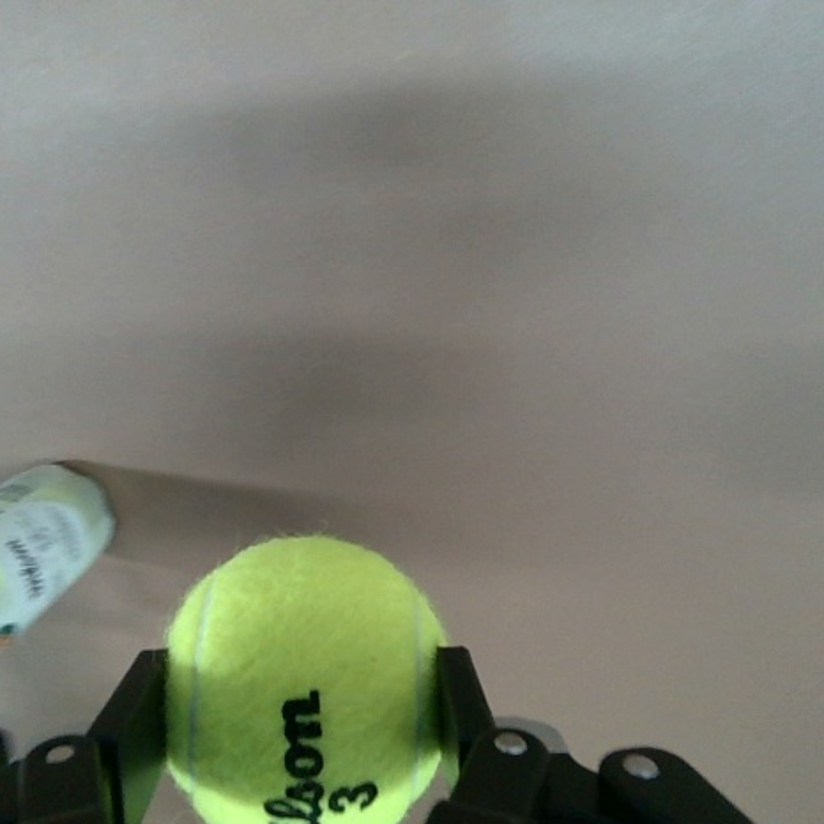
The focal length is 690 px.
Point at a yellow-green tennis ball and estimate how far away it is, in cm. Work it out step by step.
Position in the image: (303, 711)
Endpoints: (168, 693), (434, 693)
Apparent span = 434 − 168 = 266 px
Actual span ≈ 5.3 cm
Distance = focal length × actual span ÷ apparent span = 690 × 5.3 ÷ 266 = 13.7 cm
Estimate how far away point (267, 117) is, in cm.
30.5
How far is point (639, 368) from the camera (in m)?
0.308
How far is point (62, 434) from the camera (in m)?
0.430
